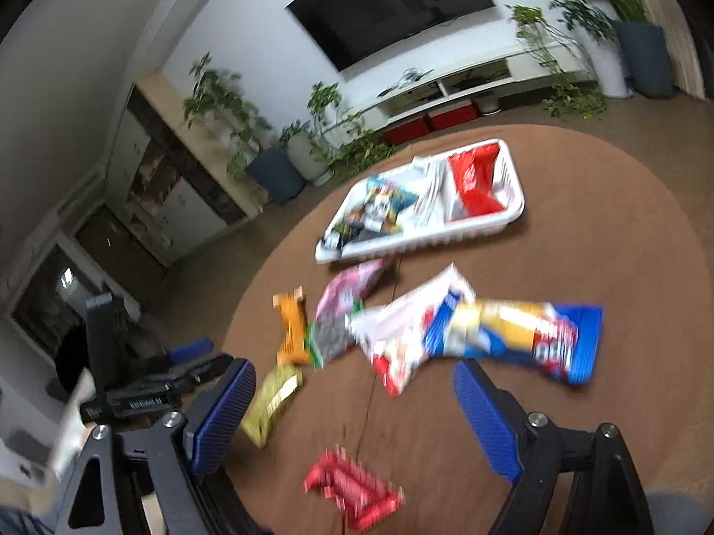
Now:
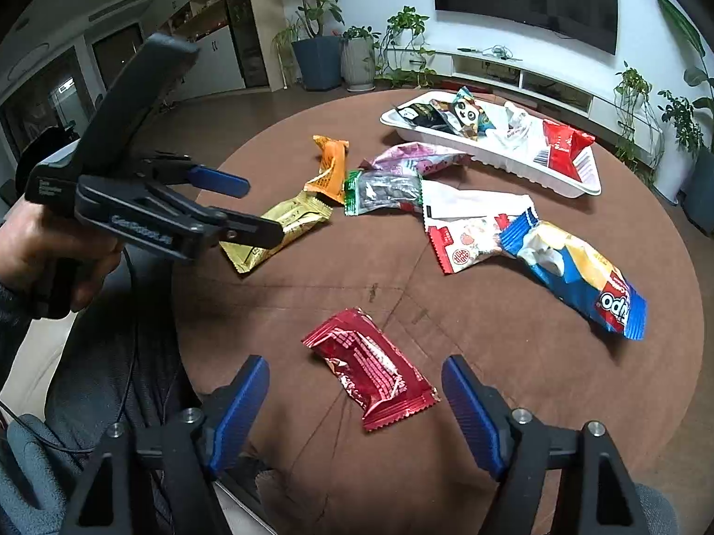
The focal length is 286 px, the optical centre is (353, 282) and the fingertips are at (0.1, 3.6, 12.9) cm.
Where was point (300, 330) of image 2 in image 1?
[305, 474]
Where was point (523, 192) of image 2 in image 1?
[450, 263]
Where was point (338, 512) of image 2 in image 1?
out of view
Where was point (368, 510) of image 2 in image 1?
out of view
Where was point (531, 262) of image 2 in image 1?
[460, 349]
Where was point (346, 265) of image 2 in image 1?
[323, 417]
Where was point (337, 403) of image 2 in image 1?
[337, 517]
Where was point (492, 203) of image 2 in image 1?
[415, 305]
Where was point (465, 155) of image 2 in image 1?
[387, 260]
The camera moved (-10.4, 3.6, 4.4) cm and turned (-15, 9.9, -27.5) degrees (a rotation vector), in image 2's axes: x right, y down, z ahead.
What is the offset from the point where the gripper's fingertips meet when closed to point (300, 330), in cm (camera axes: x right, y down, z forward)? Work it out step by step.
Match in image 1: (305, 474)
Lens distortion: too large to triangulate
Estimated depth ~ 18.0 cm
Right of the camera = (x - centre x) * depth / focal length = (300 - 353) * 18.0 / 286 = -3.3 cm
Down from the camera = (y - centre y) * depth / focal length = (330 - 282) * 18.0 / 286 = 3.0 cm
From the fingertips = (right, down, depth) - fingertips = (-3.3, 3.0, 18.0) - (0.1, 3.6, 12.9) = (-3.4, -0.6, 5.1) cm
Would the fingertips close on that exact spot? no
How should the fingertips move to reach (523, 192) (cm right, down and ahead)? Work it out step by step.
Match in image 1: (450, 263)
Lens distortion: too large to triangulate
Estimated depth ~ 25.5 cm
Right of the camera ~ 18.1 cm
Down from the camera ~ -9.6 cm
From the fingertips = (right, down, depth) - fingertips = (18.1, -9.6, 25.5) - (0.1, 3.6, 12.9) = (18.0, -13.2, 12.6) cm
Would the fingertips close on that exact spot? no
